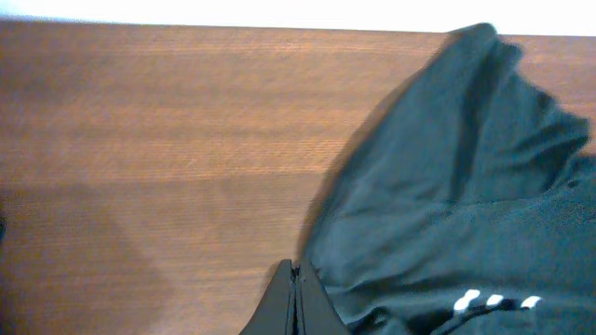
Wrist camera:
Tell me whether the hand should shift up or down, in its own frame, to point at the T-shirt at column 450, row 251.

down

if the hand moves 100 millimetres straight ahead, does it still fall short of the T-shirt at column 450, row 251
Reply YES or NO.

YES

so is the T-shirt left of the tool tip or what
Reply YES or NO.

NO

